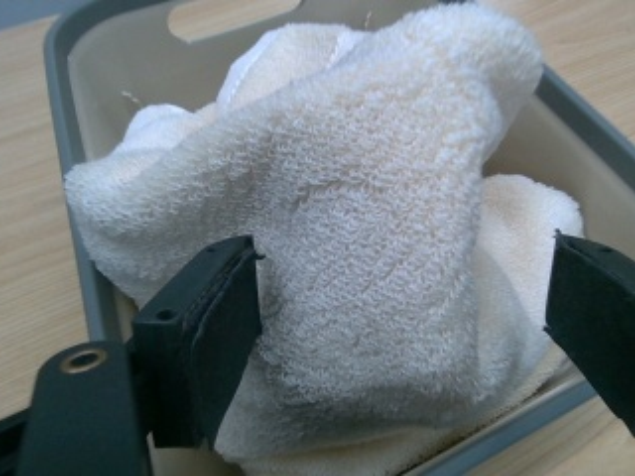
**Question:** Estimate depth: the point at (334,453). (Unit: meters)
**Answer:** Roughly 0.133 meters from the viewpoint.

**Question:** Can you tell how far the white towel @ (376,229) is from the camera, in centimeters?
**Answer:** About 8.3 centimeters from the camera.

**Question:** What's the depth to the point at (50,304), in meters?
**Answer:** I'd say 0.247 meters.

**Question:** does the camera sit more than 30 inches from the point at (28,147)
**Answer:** No.

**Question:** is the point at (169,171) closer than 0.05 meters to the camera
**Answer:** No.

